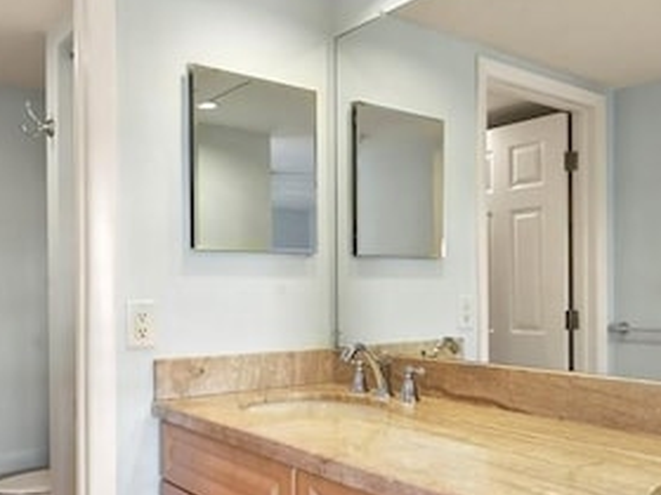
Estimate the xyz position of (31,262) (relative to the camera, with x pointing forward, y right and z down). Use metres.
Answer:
(3.22, -1.31, 0.08)

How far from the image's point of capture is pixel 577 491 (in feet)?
3.08

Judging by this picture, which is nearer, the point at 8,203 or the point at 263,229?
the point at 263,229

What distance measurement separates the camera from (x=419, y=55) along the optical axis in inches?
78.8

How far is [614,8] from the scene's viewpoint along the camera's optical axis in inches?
60.4

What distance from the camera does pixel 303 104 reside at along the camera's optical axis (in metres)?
2.16

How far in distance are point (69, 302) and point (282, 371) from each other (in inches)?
33.4

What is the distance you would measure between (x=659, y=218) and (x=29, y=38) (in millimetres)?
2242

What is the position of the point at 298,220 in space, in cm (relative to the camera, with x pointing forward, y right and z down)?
(212, -9, -8)

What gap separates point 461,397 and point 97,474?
0.93 meters

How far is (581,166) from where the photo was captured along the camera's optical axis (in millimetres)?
1565

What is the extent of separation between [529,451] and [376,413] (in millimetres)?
583

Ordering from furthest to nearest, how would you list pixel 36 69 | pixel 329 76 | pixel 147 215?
pixel 36 69 → pixel 329 76 → pixel 147 215

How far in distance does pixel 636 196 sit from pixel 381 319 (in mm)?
875

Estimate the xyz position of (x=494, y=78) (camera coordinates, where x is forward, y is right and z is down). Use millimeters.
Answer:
(1784, 435, -437)

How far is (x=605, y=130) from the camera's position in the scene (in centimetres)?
152

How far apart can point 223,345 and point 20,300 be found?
64.5 inches

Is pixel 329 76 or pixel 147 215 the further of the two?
pixel 329 76

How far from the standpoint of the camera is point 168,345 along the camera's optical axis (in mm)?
1845

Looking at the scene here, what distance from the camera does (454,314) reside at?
6.24 ft

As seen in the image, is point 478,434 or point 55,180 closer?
point 478,434

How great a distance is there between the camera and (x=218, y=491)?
1.53 metres

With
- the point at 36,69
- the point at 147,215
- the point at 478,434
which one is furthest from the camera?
the point at 36,69
